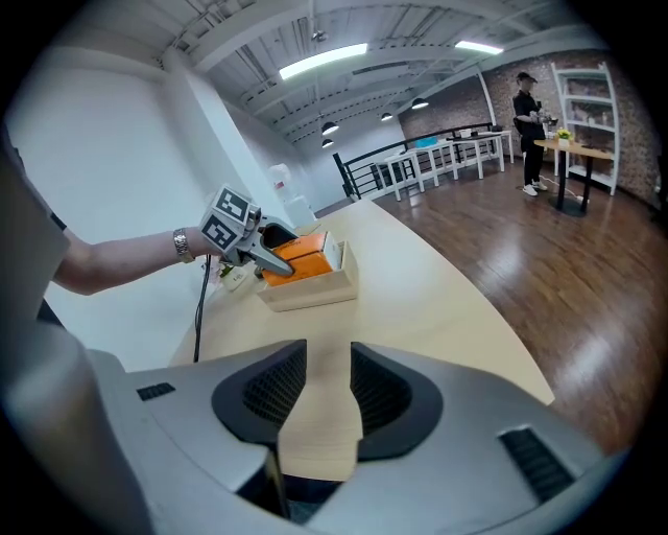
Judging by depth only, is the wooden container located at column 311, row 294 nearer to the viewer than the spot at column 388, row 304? no
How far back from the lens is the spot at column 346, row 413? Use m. 0.166
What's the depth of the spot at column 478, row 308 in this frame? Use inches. 7.3
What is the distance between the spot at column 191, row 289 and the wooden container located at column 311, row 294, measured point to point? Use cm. 72.3
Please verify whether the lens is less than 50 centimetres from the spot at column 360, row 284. yes
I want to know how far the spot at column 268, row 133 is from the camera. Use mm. 2977
